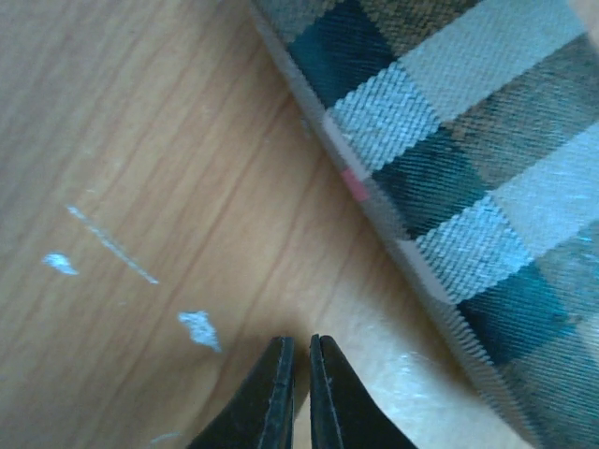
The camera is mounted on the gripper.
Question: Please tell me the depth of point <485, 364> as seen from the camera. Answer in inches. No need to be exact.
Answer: That's 3 in.

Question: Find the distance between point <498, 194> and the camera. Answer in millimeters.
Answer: The depth is 74 mm.

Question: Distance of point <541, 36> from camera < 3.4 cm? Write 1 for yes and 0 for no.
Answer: 0

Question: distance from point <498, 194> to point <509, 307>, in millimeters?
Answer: Roughly 25 mm.

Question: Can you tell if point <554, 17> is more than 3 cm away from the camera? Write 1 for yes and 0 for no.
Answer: 1

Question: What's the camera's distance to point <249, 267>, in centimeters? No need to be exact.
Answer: Estimated at 10 cm.

